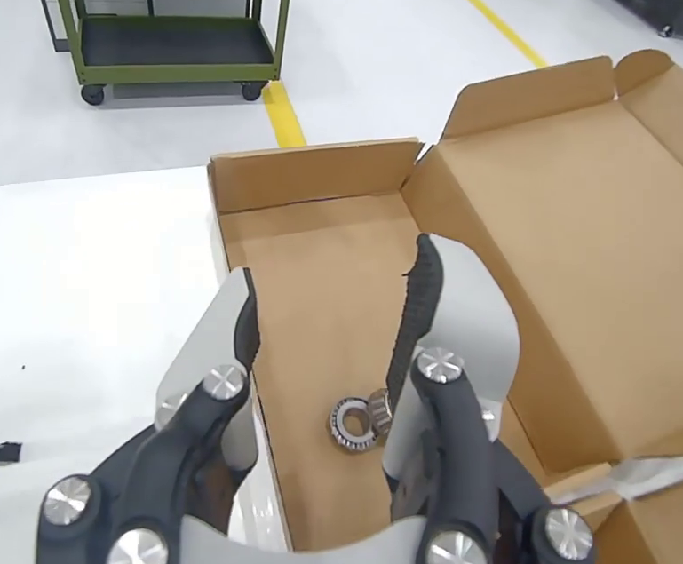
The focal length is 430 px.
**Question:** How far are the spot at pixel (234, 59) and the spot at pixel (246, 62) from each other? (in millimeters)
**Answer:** 42 mm

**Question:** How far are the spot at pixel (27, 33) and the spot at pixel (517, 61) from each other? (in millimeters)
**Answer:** 2034 mm

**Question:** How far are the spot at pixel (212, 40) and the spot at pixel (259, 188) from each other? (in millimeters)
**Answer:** 1263 mm

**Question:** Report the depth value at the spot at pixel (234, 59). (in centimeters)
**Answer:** 132.6 cm

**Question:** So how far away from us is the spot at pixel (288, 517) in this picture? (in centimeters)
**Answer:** 28.1 cm

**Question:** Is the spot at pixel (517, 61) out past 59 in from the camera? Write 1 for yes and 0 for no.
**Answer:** 1

